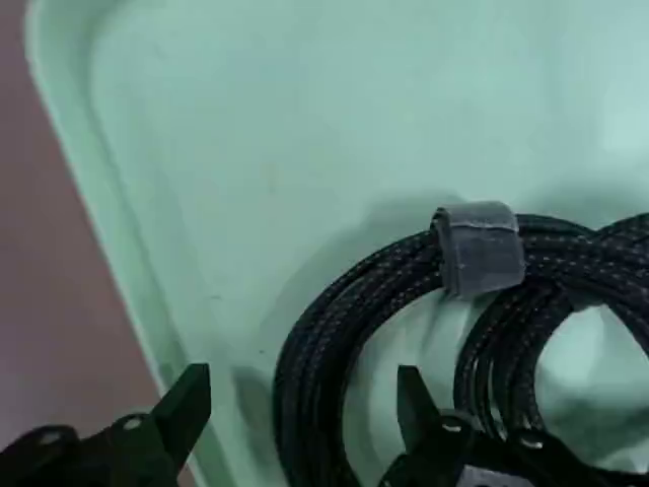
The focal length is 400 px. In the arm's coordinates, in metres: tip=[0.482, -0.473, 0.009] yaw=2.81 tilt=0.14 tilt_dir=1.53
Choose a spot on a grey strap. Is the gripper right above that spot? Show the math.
Grey strap: pixel (478, 249)
Spot straight below the gripper: (305, 376)
Gap right in the picture ~ 0.055 m
Gap up in the picture ~ 0.057 m
Picture right, in the arm's axes = (cos(yaw), sin(yaw)) = (cos(2.81), sin(2.81)) = (-0.946, 0.326)
Picture up, in the arm's axes = (-sin(yaw), cos(yaw)) = (-0.326, -0.946)
Move = gap right * picture right + gap up * picture up = 0.055 * (-0.946, 0.326) + 0.057 * (-0.326, -0.946) = (-0.071, -0.036) m
New position = tip + move = (0.482, -0.473) + (-0.071, -0.036) = (0.411, -0.509) m
Length of the move = sqrt((-0.071)**2 + (-0.036)**2) = 0.080 m
Lined up (within 0.02 m)? 0.080 >= 0.02, so no
